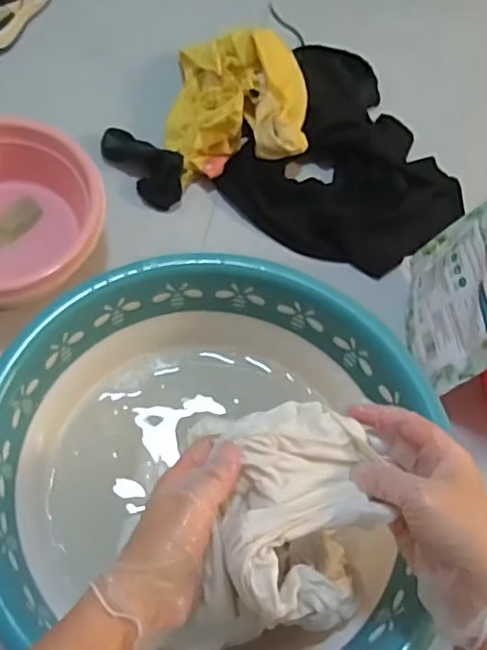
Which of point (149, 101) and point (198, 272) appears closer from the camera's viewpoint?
point (198, 272)

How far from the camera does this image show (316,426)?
0.410 m

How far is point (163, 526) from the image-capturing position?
348mm

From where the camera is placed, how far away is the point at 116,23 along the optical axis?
1.999m

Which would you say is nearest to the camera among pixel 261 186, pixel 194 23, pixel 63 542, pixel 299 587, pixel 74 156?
pixel 299 587

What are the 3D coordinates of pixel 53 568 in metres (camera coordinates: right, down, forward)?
(-0.155, 0.199, 0.465)

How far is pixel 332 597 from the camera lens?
0.379 m

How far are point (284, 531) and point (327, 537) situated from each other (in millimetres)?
107

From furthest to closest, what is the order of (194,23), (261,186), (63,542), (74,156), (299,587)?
(194,23) > (261,186) > (74,156) > (63,542) > (299,587)

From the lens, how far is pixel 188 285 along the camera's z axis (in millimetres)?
535

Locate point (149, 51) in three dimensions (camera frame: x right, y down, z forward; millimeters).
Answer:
(-317, -906, 2061)

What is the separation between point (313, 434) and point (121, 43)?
1.951 metres

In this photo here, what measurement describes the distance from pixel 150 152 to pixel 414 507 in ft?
2.710

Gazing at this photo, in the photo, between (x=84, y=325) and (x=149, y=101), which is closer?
(x=84, y=325)

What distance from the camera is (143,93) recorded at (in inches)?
83.09

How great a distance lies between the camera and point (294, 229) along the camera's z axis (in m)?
1.015

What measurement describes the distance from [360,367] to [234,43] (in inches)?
29.65

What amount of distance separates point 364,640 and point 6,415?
318mm

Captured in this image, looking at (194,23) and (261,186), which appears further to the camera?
(194,23)

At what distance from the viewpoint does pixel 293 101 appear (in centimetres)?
105.7

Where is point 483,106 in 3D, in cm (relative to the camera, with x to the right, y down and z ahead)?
(46.6, -42.4, 127.0)

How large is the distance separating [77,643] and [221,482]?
0.404 ft

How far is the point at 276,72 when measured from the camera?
3.451 ft
